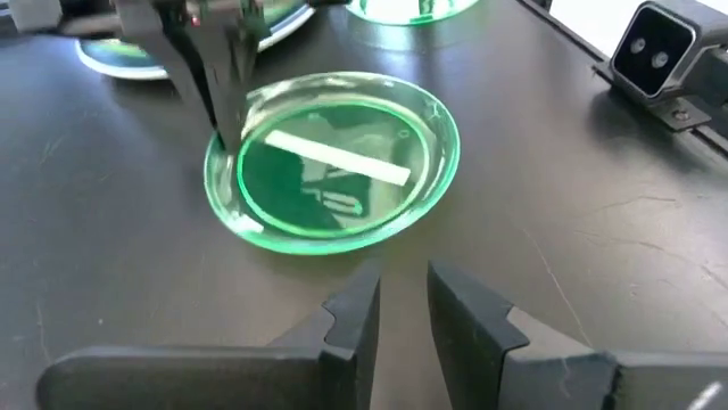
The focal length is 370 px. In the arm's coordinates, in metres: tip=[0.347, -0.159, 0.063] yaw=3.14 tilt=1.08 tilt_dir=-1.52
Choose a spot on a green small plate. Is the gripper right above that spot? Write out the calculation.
Green small plate: pixel (339, 171)
Where the gripper would land: (408, 361)
Gap right in the picture ≈ -0.035 m
Gap up in the picture ≈ 0.113 m
Picture right, in the arm's axes = (cos(yaw), sin(yaw)) = (cos(3.14), sin(3.14)) = (-1.000, 0.002)
Picture up, in the arm's axes = (-sin(yaw), cos(yaw)) = (-0.002, -1.000)
Move = gap right × picture right + gap up × picture up = -0.035 × (-1.000, 0.002) + 0.113 × (-0.002, -1.000) = (0.035, -0.113) m
Target = tip + move = (0.347, -0.159) + (0.035, -0.113) = (0.382, -0.272) m
Length of the move = √(0.035² + (-0.113)²) = 0.118 m
Lined up (within 0.02 m)? 0.118 ≥ 0.02, so no
